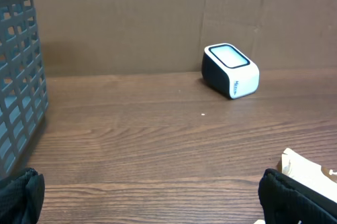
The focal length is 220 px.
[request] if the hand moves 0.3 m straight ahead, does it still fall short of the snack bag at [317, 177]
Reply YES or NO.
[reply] NO
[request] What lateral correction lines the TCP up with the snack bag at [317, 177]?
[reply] right: 20.7 cm
